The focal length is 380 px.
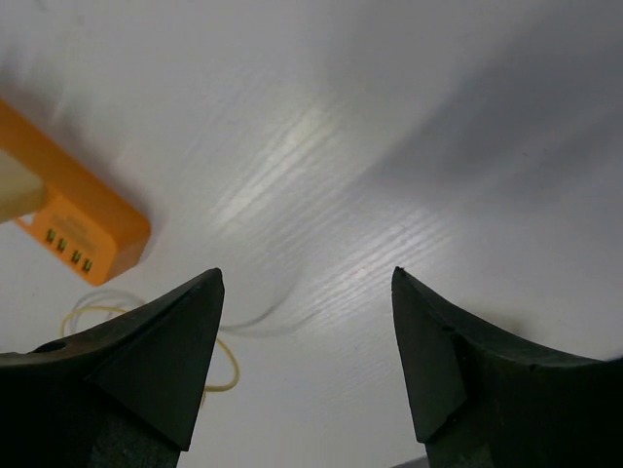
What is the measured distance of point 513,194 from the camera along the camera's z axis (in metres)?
0.179

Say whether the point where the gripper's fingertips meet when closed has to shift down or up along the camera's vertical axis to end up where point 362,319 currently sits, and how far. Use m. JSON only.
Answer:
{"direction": "down", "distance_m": 0.034}

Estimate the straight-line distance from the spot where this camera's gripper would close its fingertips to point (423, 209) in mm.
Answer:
80

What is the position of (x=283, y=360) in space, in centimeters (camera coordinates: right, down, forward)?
(-2.5, 8.9, 26.4)

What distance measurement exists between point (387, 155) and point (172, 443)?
5.88 inches

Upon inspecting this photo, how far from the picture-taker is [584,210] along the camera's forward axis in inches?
6.77

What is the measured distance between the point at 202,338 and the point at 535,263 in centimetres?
15.9

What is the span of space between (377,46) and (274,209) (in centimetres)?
10.1

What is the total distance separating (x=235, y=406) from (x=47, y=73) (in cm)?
26.6

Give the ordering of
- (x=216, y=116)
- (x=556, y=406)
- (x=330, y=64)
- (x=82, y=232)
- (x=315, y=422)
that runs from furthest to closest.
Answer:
(x=315, y=422)
(x=82, y=232)
(x=216, y=116)
(x=330, y=64)
(x=556, y=406)

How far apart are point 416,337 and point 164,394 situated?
68 mm

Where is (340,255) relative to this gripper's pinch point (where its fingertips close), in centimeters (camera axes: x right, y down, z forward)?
(1.7, -0.5, 7.1)

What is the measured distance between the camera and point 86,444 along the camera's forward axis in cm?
6.8

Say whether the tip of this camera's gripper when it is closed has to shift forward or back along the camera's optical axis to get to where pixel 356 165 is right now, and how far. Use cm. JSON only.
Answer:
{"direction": "forward", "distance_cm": 4.9}

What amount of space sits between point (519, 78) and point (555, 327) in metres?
0.125

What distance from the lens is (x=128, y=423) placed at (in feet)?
0.258

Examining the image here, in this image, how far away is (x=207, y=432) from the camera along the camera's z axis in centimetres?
32.3

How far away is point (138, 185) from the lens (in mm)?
248

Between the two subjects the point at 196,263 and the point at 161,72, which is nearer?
the point at 161,72

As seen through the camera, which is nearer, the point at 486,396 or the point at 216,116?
the point at 486,396

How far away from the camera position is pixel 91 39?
0.723 feet

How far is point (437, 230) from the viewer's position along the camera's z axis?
0.197 m

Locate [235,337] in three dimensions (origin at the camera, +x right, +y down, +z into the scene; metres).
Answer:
(-0.060, 0.075, 0.271)

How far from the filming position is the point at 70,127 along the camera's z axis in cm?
24.9

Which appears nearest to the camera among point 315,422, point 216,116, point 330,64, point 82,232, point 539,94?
point 539,94

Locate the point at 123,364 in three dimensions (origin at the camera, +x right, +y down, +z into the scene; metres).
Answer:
(-0.040, 0.027, 0.077)
